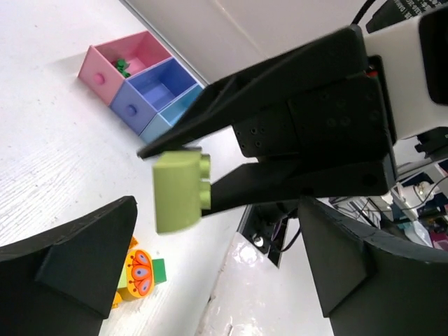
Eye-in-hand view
What is the Euclidean distance from the gripper fingertips to the pale yellow-green lego (centimeters)? 3.0 centimetres in a straight line.
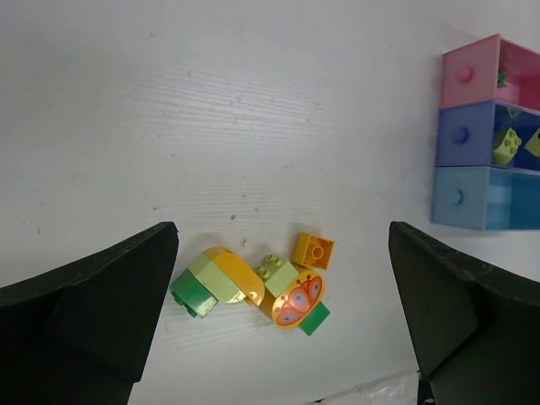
What is the Euclidean distance from the gripper fingertips to the lego at (313, 252) (centimeters)? 22.7 centimetres in a straight line.
